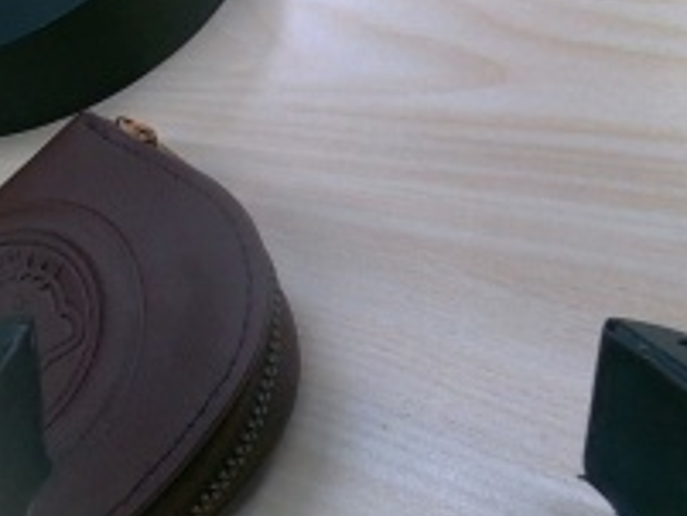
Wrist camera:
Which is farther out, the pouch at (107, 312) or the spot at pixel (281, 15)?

The spot at pixel (281, 15) is deeper.

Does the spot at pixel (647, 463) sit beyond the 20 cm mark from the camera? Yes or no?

No

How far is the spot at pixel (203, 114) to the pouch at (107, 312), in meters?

Roughly 0.085 m in a straight line.

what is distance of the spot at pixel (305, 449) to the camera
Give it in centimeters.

The camera is 14.4 cm from the spot at pixel (305, 449).

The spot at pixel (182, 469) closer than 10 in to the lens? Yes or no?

Yes

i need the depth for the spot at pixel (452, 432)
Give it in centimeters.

Maybe 14.1 cm.

